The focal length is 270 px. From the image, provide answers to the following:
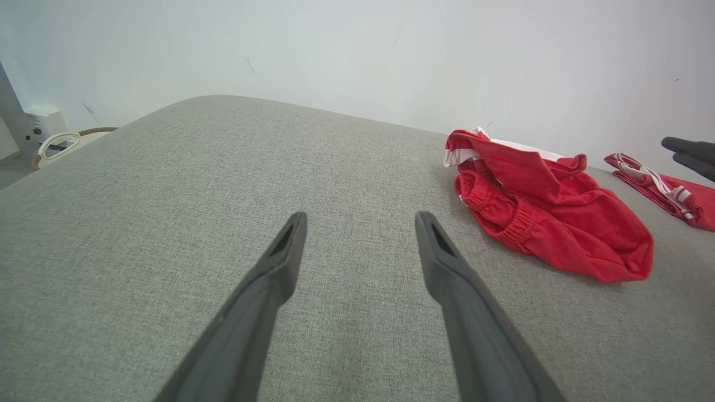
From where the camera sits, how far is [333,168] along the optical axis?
28.2 centimetres

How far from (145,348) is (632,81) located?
34.22 inches

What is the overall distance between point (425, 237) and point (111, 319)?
18.2 cm

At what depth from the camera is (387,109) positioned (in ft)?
1.99

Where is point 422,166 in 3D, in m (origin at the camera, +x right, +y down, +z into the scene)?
(0.077, -0.033, 0.315)

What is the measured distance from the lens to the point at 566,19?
0.49 m

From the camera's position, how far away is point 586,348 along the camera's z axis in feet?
0.58

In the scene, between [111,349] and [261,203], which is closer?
[111,349]

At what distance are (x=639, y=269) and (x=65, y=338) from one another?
0.39 meters

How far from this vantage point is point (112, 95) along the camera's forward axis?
622 millimetres

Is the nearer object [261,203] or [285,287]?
[285,287]

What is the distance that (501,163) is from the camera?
0.766ft

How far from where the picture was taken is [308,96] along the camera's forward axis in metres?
0.60

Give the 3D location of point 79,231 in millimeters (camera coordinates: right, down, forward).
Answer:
(-197, 26, 185)

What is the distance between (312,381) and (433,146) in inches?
12.50

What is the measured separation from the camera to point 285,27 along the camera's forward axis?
0.53m

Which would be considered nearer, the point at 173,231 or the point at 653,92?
the point at 173,231
